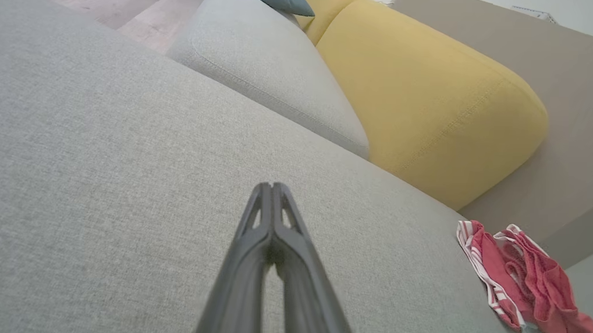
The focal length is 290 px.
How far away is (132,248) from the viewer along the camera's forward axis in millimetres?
169

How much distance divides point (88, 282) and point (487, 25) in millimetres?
1411

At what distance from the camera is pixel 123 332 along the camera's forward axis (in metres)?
0.14

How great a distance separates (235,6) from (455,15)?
0.96 metres

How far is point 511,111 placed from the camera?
2.260ft

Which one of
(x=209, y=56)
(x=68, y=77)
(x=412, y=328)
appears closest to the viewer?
(x=68, y=77)

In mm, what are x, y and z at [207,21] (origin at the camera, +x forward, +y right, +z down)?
(716, -230, -378)

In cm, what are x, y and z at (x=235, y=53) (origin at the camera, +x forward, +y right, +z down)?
(62.4, -13.5, -25.2)

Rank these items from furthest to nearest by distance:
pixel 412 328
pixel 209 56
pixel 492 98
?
1. pixel 492 98
2. pixel 209 56
3. pixel 412 328

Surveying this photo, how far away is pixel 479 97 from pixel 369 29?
0.66 metres

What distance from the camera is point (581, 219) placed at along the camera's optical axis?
2.274 feet

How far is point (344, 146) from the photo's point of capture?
0.74 meters

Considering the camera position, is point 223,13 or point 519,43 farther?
point 519,43

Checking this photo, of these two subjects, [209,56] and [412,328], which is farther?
[209,56]

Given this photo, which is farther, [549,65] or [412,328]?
[549,65]

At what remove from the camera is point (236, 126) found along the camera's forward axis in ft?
1.12

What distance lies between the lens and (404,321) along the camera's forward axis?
276 millimetres

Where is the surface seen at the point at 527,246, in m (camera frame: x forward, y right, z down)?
(0.434, 0.335, 0.116)

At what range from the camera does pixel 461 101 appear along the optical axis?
2.293 ft

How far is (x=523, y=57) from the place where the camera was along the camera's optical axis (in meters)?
0.95

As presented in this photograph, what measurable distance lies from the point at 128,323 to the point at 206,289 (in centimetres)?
4.9

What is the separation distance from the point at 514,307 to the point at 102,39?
2.093 ft

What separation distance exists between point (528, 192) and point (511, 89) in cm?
29.9
